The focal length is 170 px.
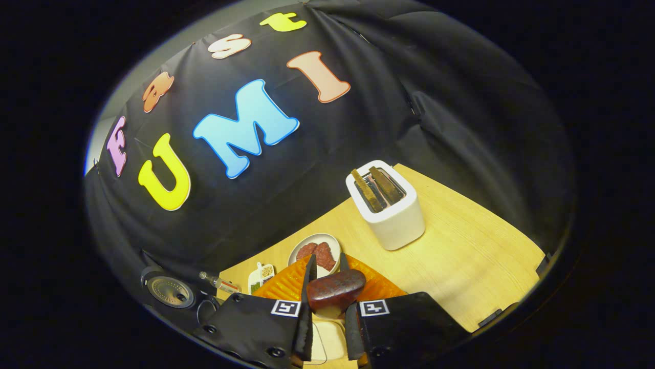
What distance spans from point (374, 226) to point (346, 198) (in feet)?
1.471

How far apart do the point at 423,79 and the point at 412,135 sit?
33.7cm

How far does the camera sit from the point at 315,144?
0.643 m

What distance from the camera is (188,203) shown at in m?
0.513

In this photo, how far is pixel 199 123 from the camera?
17.41 inches

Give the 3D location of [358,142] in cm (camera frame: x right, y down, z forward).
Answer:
(13.9, -23.8, 70.9)

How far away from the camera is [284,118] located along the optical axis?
1.862 feet

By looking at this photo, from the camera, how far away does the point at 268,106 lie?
530 millimetres

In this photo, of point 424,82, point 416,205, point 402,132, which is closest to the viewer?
point 416,205

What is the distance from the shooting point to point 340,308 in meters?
0.067

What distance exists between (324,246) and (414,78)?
0.881 metres

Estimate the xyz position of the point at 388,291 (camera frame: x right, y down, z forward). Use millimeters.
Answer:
(36, 71, 76)

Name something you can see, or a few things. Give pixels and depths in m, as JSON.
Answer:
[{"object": "white toaster", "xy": [389, 205], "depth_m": 0.308}, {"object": "wooden spoon", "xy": [335, 289], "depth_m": 0.066}]

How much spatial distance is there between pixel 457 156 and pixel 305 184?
2.355ft

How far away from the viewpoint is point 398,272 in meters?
0.320

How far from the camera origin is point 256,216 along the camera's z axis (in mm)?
645

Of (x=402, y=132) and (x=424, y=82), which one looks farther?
(x=402, y=132)

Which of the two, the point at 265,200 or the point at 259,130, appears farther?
the point at 265,200
